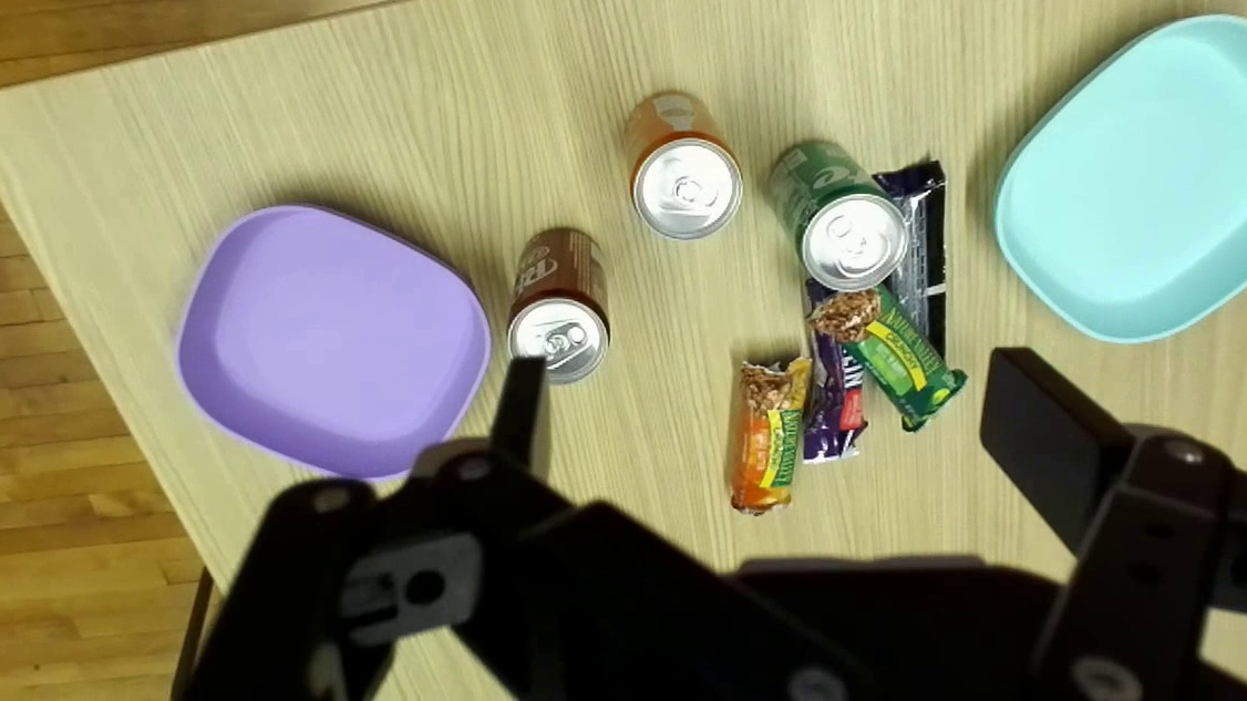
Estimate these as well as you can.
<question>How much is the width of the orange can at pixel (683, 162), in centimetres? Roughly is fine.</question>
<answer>~5 cm.</answer>
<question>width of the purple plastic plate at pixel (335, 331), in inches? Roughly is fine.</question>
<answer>~7 in.</answer>
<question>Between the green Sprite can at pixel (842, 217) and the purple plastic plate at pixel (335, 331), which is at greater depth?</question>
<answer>The purple plastic plate.</answer>
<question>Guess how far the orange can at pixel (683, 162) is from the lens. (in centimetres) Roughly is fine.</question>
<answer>~40 cm.</answer>
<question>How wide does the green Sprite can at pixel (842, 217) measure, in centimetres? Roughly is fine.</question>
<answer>~5 cm.</answer>
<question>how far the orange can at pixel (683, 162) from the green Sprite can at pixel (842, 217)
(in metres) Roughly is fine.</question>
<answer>~0.09 m.</answer>
